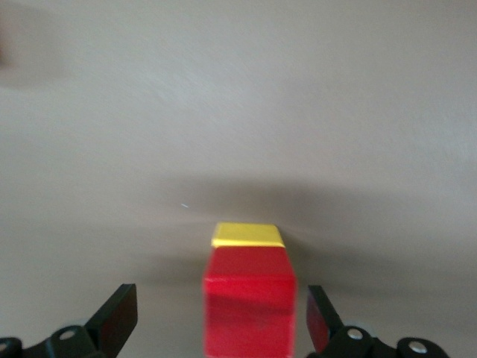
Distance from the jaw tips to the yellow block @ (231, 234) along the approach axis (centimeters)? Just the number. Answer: 5.7
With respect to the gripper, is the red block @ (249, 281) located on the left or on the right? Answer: right
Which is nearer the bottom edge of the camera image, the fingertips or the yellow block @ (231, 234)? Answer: the fingertips
